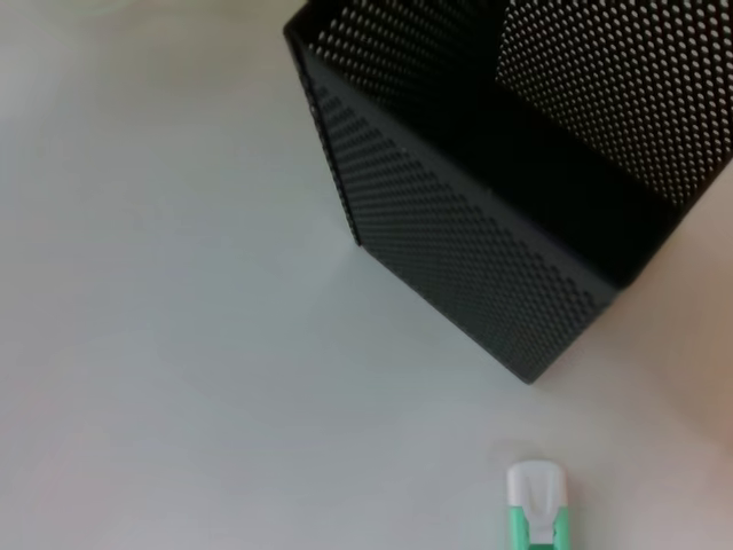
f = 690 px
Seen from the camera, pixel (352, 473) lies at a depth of 0.200 m.
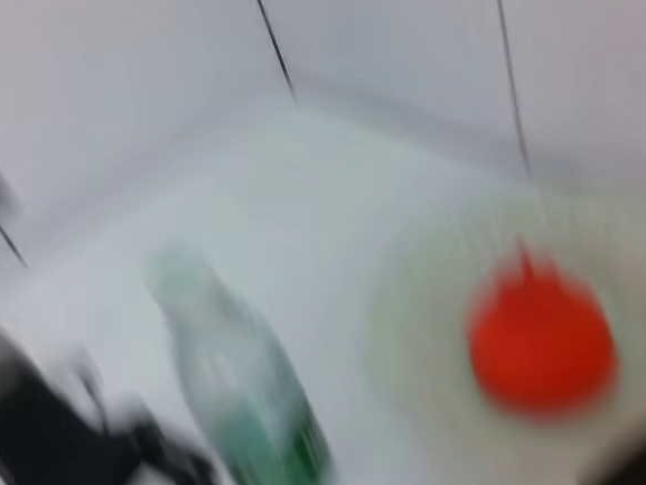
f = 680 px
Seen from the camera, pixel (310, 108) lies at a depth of 0.895 m.
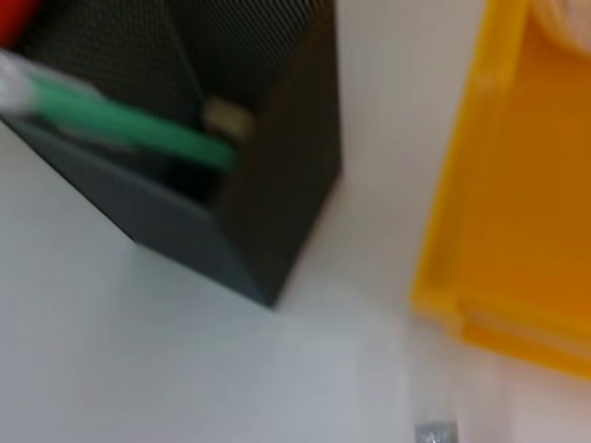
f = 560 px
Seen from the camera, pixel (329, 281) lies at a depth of 0.249 m.
